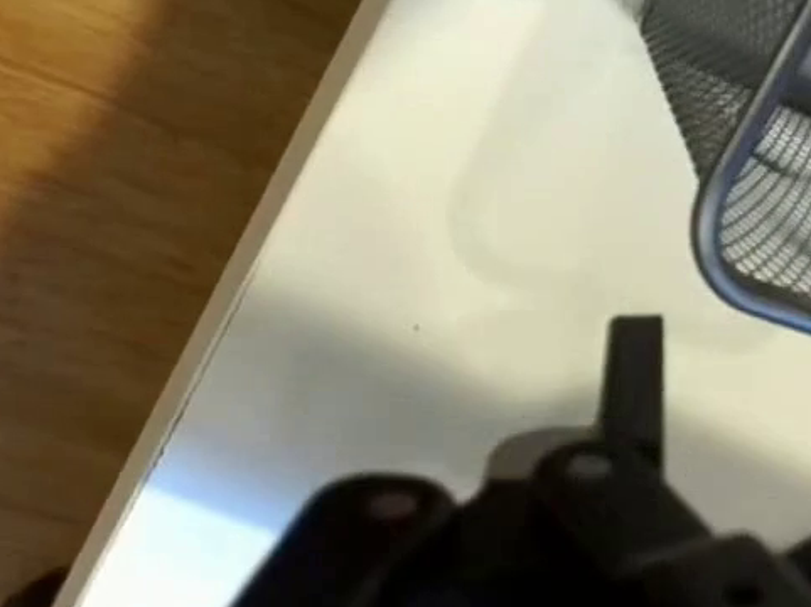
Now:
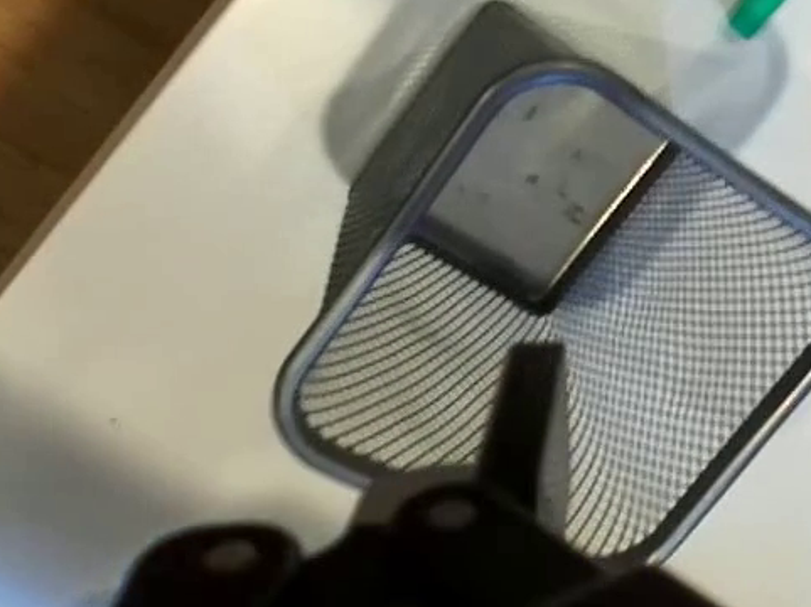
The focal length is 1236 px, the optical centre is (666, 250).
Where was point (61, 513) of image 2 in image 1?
[374, 439]
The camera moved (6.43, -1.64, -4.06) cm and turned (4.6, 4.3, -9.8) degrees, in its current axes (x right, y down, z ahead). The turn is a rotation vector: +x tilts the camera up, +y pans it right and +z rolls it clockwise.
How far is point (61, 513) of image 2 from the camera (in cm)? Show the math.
In image 1: (374, 439)
Lens distortion: small
Without the rotation = (374, 439) rotated by (-4.6, -4.3, 9.8) degrees = (232, 484)
Disparity in x = 232 - 61 = 171 px
Pixels from centre = 232 - 666 = -434 px
Depth = (focal length * move right - pixels from centre * move ahead) / disparity = (1236 * 6.43 - (-434) * (-4.06)) / 171 = (7947.48 - 1762.04) / 171 = 6185.44 / 171 = 36.2 cm
